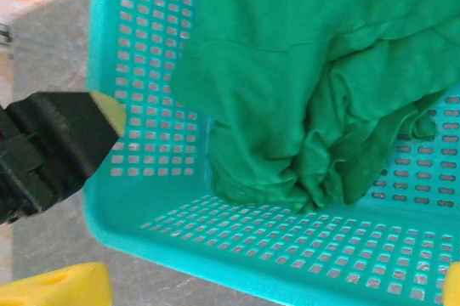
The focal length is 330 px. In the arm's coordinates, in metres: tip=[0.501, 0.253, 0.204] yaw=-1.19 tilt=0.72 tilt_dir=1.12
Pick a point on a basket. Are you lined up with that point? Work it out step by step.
Basket: at (456, 197)
Going straight down, the gripper lands at: (392, 213)
Gap right in the picture ≈ 0.039 m
Gap up in the picture ≈ 0.011 m
Picture right, in the arm's axes = (cos(yaw), sin(yaw)) = (cos(-1.19), sin(-1.19)) = (0.372, -0.928)
Picture up, in the arm's axes = (-sin(yaw), cos(yaw)) = (0.928, 0.372)
Move = gap right × picture right + gap up × picture up = 0.039 × (0.372, -0.928) + 0.011 × (0.928, 0.372) = (0.025, -0.032) m
Target = tip + move = (0.501, 0.253) + (0.025, -0.032) = (0.526, 0.221) m
Distance to move = √(0.025² + (-0.032)²) = 0.041 m
Lined up (within 0.02 m)? 0.041 ≥ 0.02, so no
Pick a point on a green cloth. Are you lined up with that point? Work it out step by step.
Green cloth: at (363, 27)
Going straight down, the gripper lands at: (392, 213)
Gap right in the picture ≈ -0.006 m
Gap up in the picture ≈ 0.117 m
Picture right, in the arm's axes = (cos(yaw), sin(yaw)) = (cos(-1.19), sin(-1.19)) = (0.372, -0.928)
Picture up, in the arm's axes = (-sin(yaw), cos(yaw)) = (0.928, 0.372)
Move = gap right × picture right + gap up × picture up = -0.006 × (0.372, -0.928) + 0.117 × (0.928, 0.372) = (0.106, 0.049) m
Target = tip + move = (0.501, 0.253) + (0.106, 0.049) = (0.607, 0.302) m
Distance to move = √(0.106² + 0.049²) = 0.117 m
Lined up (within 0.02 m)? 0.117 ≥ 0.02, so no
